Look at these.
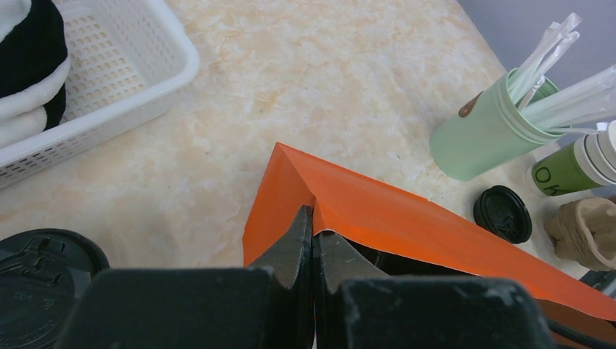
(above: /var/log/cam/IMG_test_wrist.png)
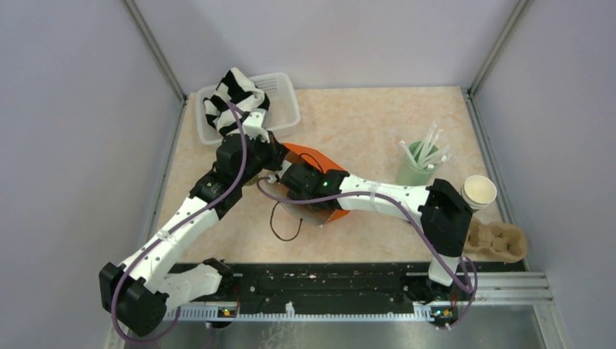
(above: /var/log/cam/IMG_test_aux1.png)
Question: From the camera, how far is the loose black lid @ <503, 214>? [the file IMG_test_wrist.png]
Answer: 493 millimeters

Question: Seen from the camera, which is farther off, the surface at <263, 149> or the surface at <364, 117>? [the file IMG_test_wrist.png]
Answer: the surface at <364, 117>

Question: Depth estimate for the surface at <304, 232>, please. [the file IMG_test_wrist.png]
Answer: 109 millimeters

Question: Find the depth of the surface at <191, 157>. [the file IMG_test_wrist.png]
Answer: 399 millimeters

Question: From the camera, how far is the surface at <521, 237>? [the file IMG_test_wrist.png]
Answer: 480 millimeters

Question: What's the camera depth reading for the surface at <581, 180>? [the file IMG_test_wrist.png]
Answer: 480 millimeters

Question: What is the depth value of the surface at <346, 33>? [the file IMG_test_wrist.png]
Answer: 567 millimeters

